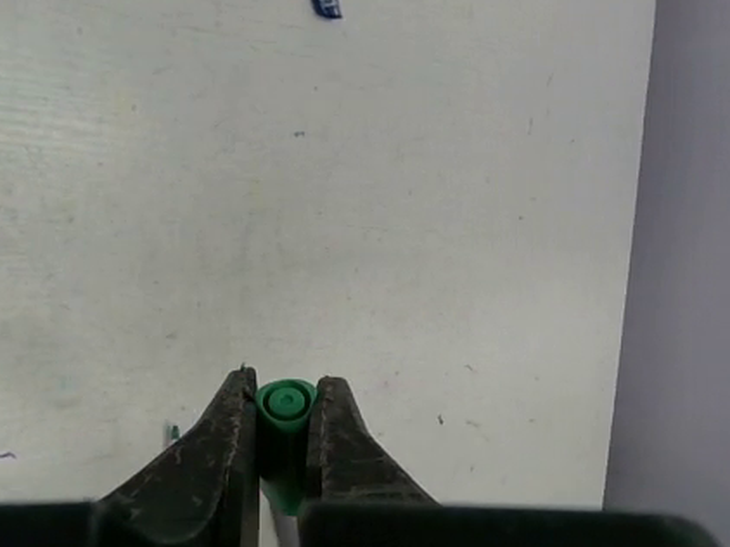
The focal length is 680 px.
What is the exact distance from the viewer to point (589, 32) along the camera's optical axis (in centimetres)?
57.2

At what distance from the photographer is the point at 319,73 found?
380 mm

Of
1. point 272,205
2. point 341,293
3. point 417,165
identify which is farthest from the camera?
point 417,165

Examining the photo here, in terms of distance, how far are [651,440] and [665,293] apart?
0.15m

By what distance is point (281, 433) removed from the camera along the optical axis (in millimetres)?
121

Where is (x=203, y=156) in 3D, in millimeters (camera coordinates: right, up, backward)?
(-80, 58, -335)

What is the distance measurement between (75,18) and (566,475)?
21.90 inches

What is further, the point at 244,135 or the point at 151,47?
the point at 244,135

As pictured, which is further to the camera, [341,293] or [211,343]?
[341,293]

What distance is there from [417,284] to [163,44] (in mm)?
223

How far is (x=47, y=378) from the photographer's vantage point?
29.0 centimetres

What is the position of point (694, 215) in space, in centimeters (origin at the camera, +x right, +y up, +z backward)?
(31.4, 5.5, -67.2)

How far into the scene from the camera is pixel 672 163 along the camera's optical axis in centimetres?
68.4

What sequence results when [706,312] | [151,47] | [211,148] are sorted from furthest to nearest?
1. [706,312]
2. [211,148]
3. [151,47]

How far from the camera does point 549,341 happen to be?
58.5 centimetres

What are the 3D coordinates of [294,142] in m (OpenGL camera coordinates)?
(-0.039, 0.071, -0.374)

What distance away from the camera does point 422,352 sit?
0.47m

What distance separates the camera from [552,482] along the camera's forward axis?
2.036ft

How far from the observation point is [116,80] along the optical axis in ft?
0.98

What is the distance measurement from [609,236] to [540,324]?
127mm

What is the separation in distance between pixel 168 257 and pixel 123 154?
0.172ft

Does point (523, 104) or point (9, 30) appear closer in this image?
point (9, 30)

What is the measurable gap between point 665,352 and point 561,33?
13.31 inches
